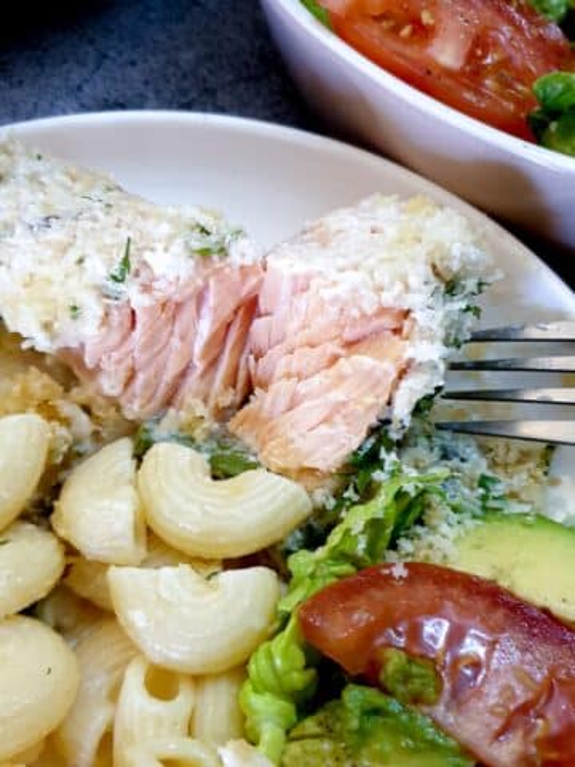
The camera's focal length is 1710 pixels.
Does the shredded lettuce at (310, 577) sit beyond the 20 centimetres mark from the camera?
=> Yes.
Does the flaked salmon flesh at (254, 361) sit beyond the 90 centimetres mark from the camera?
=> No.
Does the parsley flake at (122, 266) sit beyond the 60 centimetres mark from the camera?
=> No.
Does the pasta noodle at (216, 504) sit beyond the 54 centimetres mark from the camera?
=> No.
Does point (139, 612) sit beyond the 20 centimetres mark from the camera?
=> Yes.
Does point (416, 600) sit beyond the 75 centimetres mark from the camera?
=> No.
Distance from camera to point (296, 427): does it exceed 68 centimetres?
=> No.
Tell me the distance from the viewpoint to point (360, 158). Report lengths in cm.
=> 38.2 centimetres.
